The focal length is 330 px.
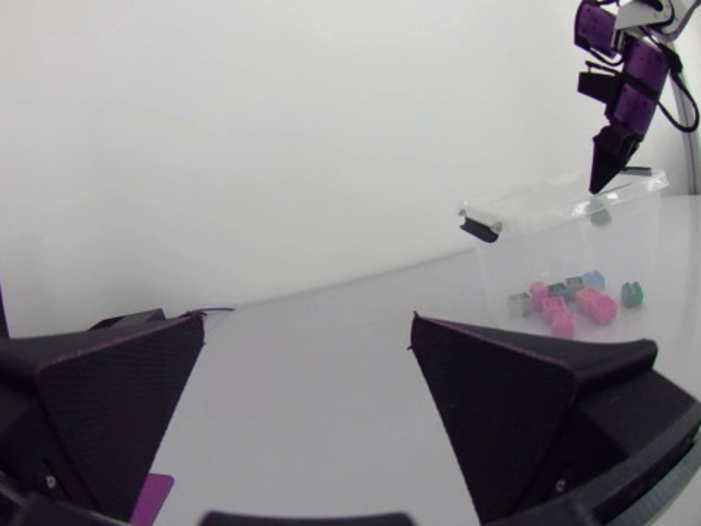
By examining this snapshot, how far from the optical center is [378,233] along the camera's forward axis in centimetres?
79.1

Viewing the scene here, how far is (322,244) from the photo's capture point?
792mm

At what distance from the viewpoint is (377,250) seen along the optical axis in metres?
0.801

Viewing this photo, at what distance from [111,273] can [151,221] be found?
0.227 metres

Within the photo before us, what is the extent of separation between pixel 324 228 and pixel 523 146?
0.567 meters

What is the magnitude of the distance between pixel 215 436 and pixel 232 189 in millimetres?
578

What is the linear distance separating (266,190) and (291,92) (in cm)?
24.5

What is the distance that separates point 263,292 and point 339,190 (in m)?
0.319

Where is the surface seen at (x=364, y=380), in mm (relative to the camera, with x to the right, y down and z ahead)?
(21, 152, 412)

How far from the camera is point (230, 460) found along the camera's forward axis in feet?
0.988

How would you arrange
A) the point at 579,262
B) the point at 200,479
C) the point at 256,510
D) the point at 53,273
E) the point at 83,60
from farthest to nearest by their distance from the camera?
the point at 53,273
the point at 83,60
the point at 579,262
the point at 200,479
the point at 256,510

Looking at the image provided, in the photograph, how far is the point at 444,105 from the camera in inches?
28.30

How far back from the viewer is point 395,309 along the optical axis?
60.1 cm

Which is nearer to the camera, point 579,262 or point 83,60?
point 579,262

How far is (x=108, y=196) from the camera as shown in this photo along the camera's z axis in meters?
0.730

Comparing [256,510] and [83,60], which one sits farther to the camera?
[83,60]

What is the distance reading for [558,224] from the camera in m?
0.277

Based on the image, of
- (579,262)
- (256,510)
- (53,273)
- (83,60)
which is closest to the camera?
(256,510)

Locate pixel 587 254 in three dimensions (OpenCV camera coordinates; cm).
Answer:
(26.4, -0.3, 29.8)

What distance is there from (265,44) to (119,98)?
44.0 centimetres

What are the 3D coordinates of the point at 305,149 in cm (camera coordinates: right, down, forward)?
(-10.0, -26.3, 73.3)

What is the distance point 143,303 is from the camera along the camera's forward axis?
0.812 metres

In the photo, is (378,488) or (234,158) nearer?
(378,488)
